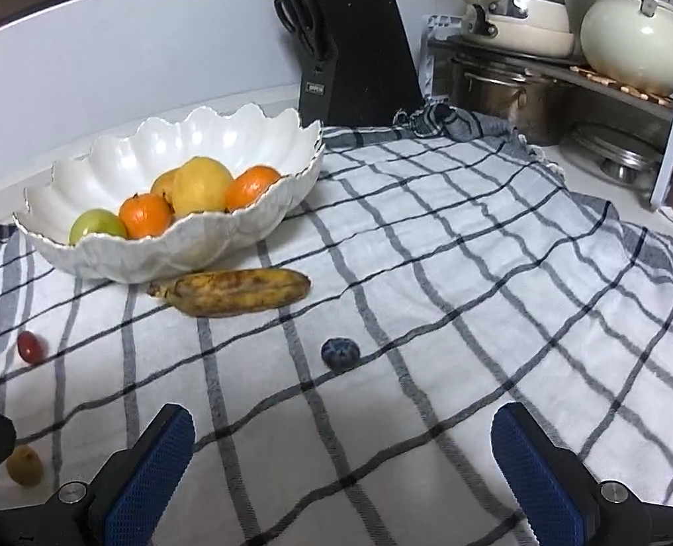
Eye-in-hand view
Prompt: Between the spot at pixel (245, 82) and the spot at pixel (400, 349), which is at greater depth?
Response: spot at pixel (245, 82)

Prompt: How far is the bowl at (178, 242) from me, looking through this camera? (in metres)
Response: 0.233

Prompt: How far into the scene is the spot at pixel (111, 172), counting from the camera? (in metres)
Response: 0.394

